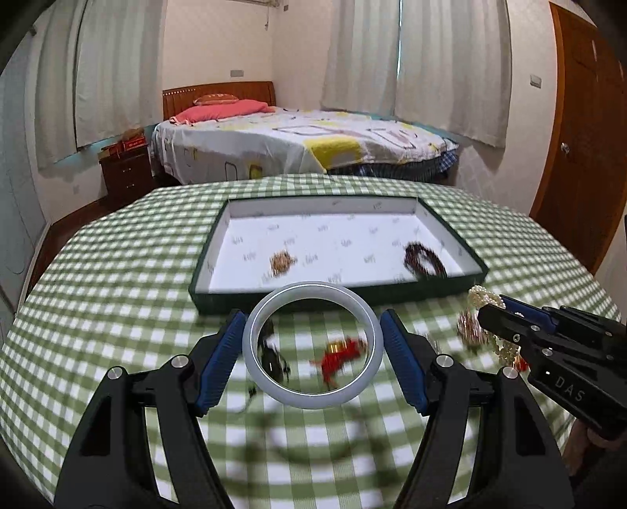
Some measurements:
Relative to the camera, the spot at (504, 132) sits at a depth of 111.2cm.
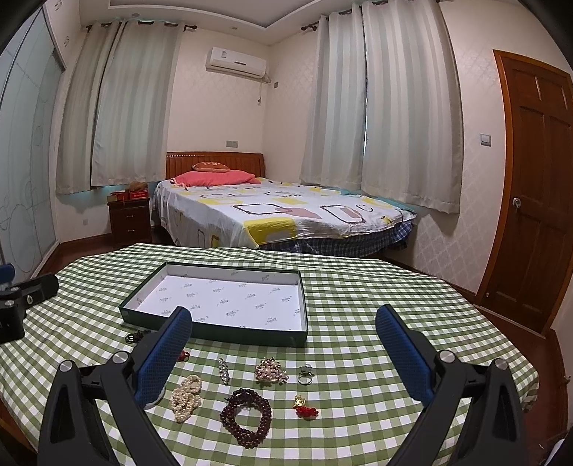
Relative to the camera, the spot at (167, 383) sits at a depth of 22.1cm.
